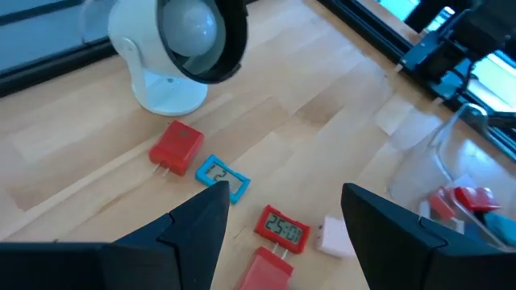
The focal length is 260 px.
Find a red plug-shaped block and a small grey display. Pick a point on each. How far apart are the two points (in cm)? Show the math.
Red plug-shaped block: at (176, 148), depth ~ 31.6 cm
Small grey display: at (283, 227), depth ~ 32.1 cm
Gap in the image plane ~ 16.2 cm
Depth gap = 32.1 - 31.6 = 0.5 cm
Distance = sqrt(gap in the image plane**2 + depth gap**2) = sqrt(16.2**2 + 0.5**2) = 16.2 cm
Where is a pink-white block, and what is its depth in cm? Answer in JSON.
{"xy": [332, 236], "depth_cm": 31.8}
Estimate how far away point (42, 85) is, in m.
0.33
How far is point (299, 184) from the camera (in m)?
0.37
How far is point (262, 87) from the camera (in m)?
0.44
